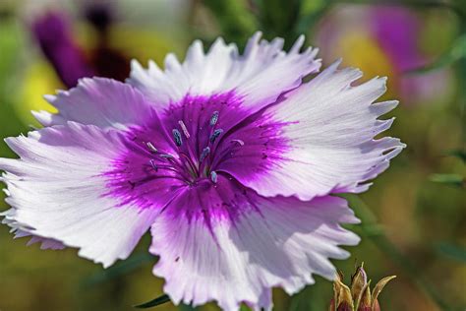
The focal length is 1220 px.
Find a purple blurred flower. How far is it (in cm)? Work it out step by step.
Pixel: (382, 47)
Edges: (330, 14), (447, 89)
Size in pixels = √((447 − 330)² + (89 − 14)²) = 139 px
Actual size ≈ 3.5 cm
Depth = focal length × actual size ÷ size in pixels = 1220 × 3.5 ÷ 139 = 30.7 cm
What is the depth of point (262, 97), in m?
0.175
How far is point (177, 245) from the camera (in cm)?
15.6
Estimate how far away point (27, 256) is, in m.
0.273
